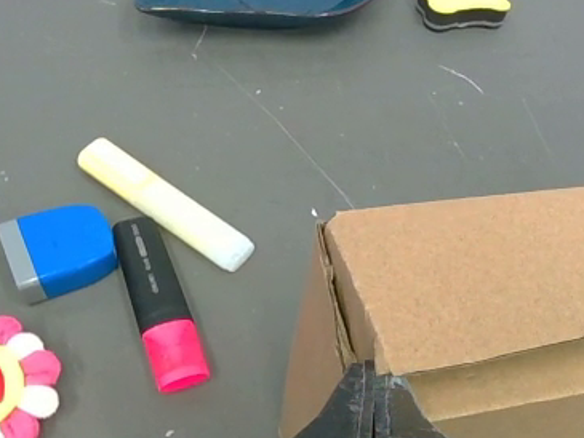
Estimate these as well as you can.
If the blue eraser slid sideways at a constant speed, which way, left or right, would get it out of the photo later? Answer: right
If this photo were placed immediately to the left of another photo, would the blue eraser be closer to the join than to this photo's outer edge? Answer: no
